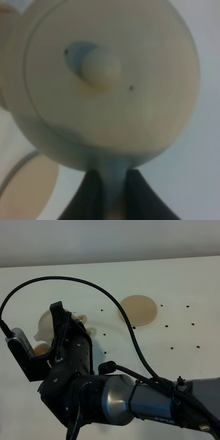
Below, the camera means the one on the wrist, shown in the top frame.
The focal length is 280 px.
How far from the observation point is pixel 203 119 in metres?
0.47

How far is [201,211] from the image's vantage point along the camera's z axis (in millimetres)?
507

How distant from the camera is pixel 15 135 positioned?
0.964ft

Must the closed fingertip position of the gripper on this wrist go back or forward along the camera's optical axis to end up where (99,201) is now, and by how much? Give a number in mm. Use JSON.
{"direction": "back", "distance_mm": 22}

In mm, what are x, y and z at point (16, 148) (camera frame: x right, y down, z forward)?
(-102, 42, 303)

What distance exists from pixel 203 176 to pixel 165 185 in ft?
0.24

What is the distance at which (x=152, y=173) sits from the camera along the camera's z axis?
0.53m

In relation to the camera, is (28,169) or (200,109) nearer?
(28,169)

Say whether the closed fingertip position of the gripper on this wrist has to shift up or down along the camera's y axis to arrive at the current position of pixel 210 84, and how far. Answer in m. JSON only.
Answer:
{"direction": "up", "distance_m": 0.071}

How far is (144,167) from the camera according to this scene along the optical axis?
53.6cm

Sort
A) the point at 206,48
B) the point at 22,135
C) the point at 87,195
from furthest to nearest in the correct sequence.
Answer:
the point at 206,48, the point at 22,135, the point at 87,195

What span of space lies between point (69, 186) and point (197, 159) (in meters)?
0.23

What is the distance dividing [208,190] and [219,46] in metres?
0.24

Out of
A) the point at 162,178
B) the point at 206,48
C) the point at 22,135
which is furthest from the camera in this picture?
the point at 162,178

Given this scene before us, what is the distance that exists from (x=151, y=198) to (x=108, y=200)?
0.02 metres

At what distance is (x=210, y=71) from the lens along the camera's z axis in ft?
1.48

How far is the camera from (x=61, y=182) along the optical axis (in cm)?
45.1

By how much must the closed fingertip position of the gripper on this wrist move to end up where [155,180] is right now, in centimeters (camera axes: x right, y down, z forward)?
(8.8, 10.3, 41.1)

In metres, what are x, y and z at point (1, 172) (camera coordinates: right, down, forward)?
(-0.115, 0.066, 0.293)

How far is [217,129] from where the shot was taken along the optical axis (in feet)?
1.52

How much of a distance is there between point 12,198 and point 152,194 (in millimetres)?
260

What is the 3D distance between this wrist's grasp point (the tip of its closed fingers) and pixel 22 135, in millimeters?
210

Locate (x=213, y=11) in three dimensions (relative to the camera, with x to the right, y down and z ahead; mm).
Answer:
(156, -149, 432)

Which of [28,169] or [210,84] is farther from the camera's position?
[210,84]

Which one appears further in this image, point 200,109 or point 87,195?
point 200,109

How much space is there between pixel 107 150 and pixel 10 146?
0.689ft

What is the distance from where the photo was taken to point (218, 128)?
463mm
